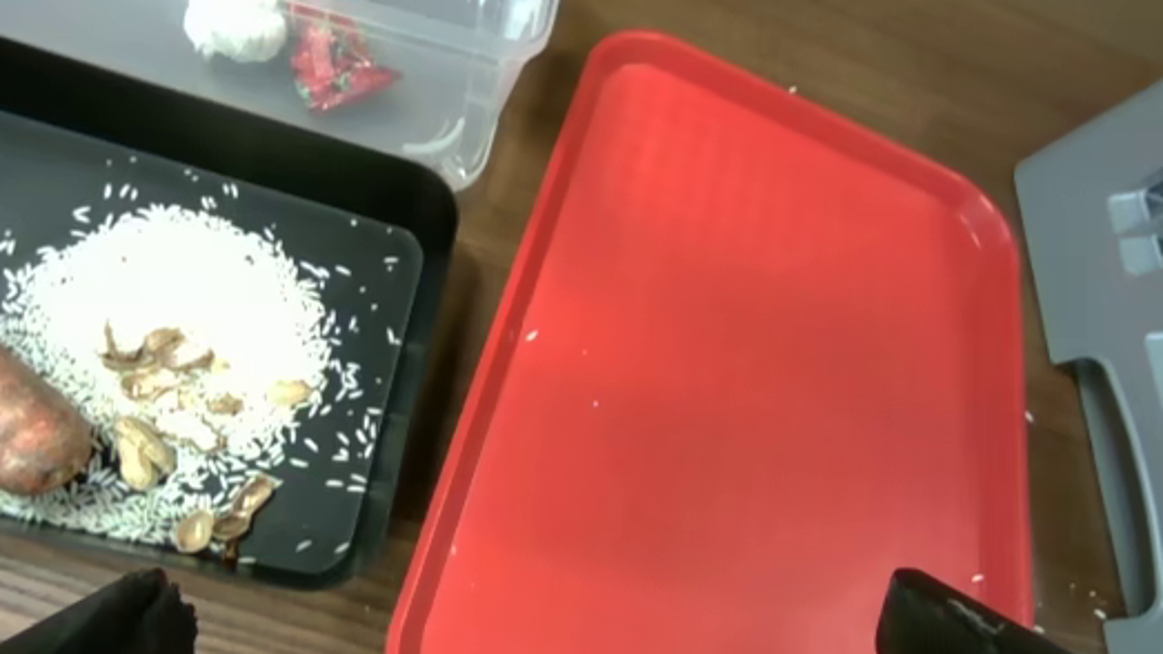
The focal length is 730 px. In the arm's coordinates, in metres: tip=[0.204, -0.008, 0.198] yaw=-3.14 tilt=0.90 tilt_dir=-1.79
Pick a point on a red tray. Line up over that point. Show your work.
Red tray: at (739, 439)
Spot straight below the gripper: (387, 643)
Error right in the picture: about 0.165 m
Error up in the picture: about 0.098 m
Picture right, in the arm's axes = (cos(yaw), sin(yaw)) = (cos(-3.14), sin(-3.14)) = (-1.000, -0.002)
Picture up, in the arm's axes = (-sin(yaw), cos(yaw)) = (0.002, -1.000)
Move = error right * picture right + error up * picture up = 0.165 * (-1.000, -0.002) + 0.098 * (0.002, -1.000) = (-0.165, -0.098) m
Goal = tip + move = (0.204, -0.008) + (-0.165, -0.098) = (0.039, -0.106) m
Length of the move = sqrt((-0.165)^2 + (-0.098)^2) = 0.192 m
Lined up already (within 0.02 m)? 0.192 >= 0.02, so no
